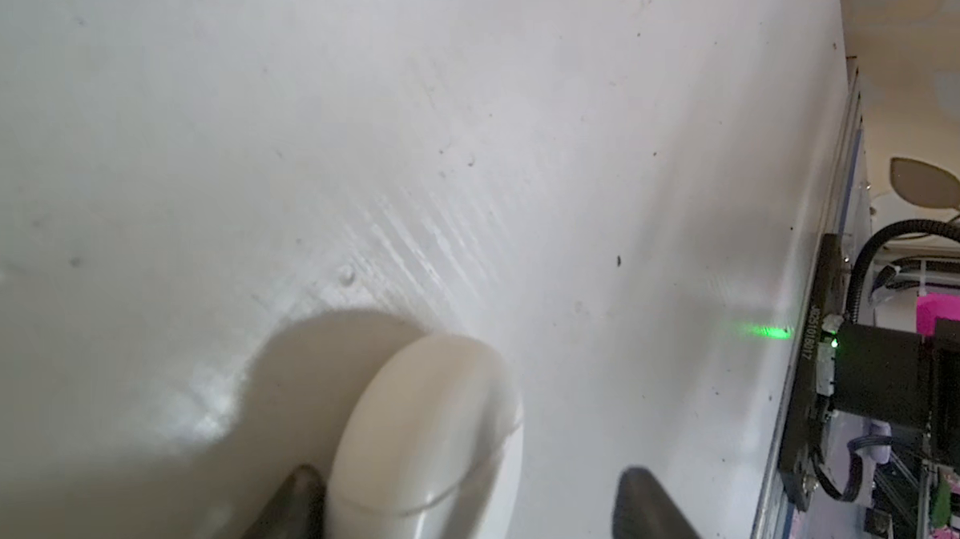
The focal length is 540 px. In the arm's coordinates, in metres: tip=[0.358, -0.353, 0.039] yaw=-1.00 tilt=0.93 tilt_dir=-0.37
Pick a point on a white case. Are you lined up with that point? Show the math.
White case: pixel (421, 444)
Going straight down, the gripper lands at: (470, 500)
Offset right in the image: about -0.010 m
Offset up in the image: about 0.012 m
Image right, in the arm's axes = (cos(yaw), sin(yaw)) = (cos(-1.00), sin(-1.00)) = (0.540, -0.841)
Image up, in the arm's axes = (-sin(yaw), cos(yaw)) = (0.841, 0.540)
Move = offset right * image right + offset up * image up = -0.010 * (0.540, -0.841) + 0.012 * (0.841, 0.540) = (0.005, 0.015) m
Goal = tip + move = (0.358, -0.353) + (0.005, 0.015) = (0.363, -0.338) m
Distance to move = sqrt(0.005^2 + 0.015^2) = 0.016 m
Lined up (within 0.02 m)? 0.016 < 0.02, so yes
